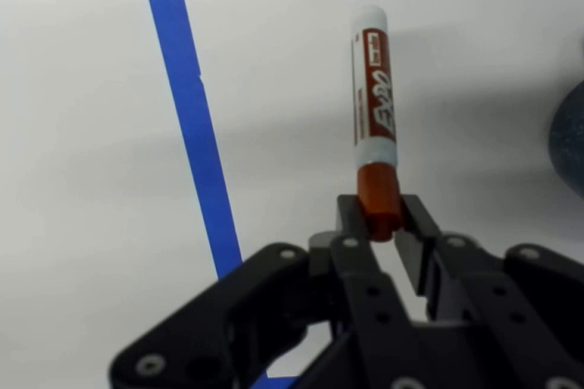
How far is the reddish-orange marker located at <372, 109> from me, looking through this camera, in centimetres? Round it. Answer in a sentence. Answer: The range from the camera to the reddish-orange marker located at <372, 109> is 18 centimetres.
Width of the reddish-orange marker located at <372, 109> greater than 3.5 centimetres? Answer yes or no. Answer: No.
